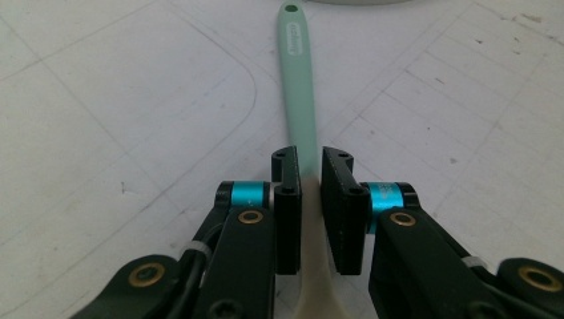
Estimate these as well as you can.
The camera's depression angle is 62°.
